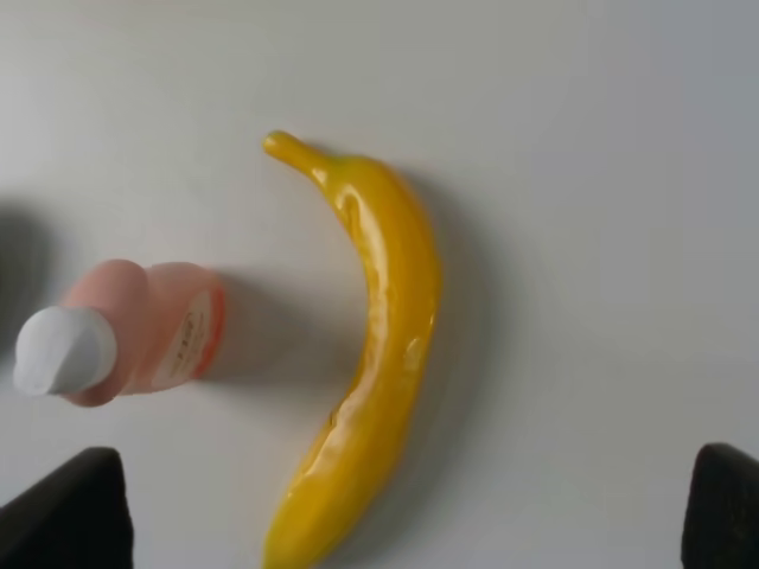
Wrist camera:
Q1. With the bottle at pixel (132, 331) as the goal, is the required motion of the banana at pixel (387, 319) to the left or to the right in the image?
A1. left

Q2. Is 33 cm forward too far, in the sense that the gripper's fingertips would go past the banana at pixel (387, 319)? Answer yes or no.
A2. yes

